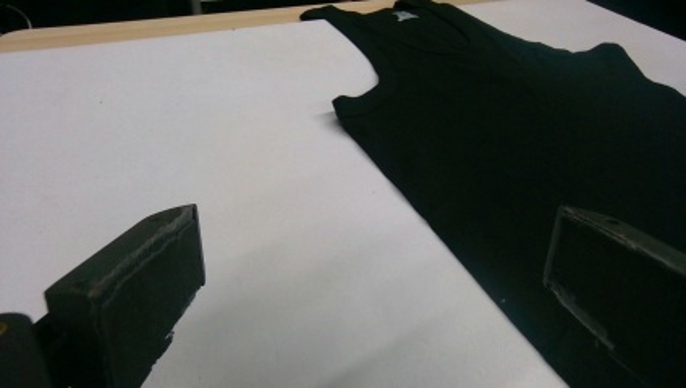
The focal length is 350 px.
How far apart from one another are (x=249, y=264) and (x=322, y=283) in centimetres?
3.9

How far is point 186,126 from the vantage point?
0.811 feet

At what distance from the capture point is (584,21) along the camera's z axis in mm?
507

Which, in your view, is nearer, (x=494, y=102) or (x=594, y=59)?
(x=494, y=102)

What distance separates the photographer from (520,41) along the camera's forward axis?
1.370ft

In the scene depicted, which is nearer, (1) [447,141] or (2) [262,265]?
(2) [262,265]

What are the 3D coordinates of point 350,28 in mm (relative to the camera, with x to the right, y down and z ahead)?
(8, -185, 390)

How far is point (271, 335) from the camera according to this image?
157mm

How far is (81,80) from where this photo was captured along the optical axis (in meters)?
0.269

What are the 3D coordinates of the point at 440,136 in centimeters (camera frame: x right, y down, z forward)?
(7.5, -4.4, 27.0)

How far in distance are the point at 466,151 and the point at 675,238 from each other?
0.142 m

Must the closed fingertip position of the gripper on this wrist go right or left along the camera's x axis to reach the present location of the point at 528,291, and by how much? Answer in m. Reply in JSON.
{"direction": "right", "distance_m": 0.089}

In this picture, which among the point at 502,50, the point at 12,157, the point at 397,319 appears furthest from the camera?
the point at 502,50

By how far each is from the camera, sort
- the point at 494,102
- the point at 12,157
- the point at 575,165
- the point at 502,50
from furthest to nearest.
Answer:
the point at 502,50
the point at 494,102
the point at 575,165
the point at 12,157

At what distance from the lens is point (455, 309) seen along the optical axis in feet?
0.575

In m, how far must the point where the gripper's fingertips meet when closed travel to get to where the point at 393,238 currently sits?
0.092

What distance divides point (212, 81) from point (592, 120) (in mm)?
336

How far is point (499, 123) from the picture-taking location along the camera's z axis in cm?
29.3

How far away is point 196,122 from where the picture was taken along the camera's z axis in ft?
0.824

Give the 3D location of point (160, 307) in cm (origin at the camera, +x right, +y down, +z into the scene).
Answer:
(-3.7, 2.3, 7.1)

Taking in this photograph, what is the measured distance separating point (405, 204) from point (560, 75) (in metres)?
0.276

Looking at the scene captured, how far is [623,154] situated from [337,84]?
0.801 ft

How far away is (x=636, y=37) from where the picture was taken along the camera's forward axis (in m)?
0.487

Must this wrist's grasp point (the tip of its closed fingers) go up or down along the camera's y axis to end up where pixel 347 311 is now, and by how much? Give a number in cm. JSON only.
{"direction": "down", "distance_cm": 4.9}

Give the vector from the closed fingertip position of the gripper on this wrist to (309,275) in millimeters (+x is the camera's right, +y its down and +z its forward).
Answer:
(-27, 34, 65)

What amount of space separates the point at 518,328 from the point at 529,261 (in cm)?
4.5

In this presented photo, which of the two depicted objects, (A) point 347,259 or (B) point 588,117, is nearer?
(A) point 347,259
